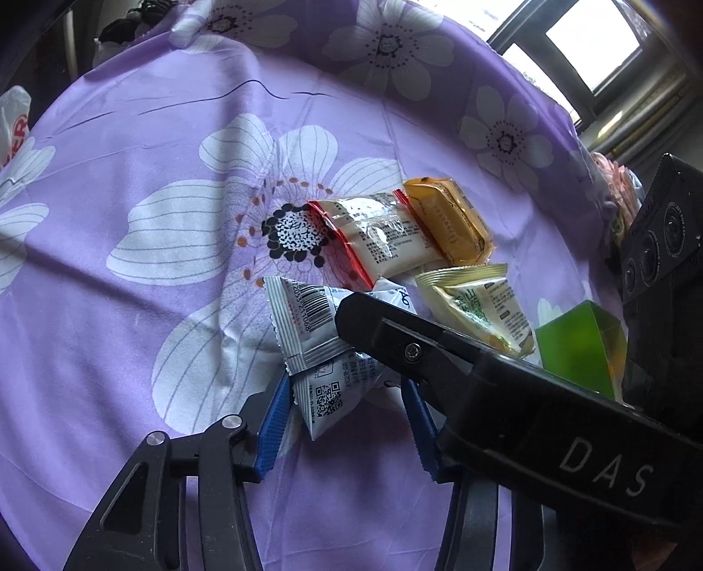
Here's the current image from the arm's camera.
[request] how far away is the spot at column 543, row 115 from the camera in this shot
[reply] 35.9cm.
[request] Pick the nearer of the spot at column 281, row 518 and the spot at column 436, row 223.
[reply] The spot at column 281, row 518.
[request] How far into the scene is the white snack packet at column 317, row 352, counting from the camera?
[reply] 10.7cm.
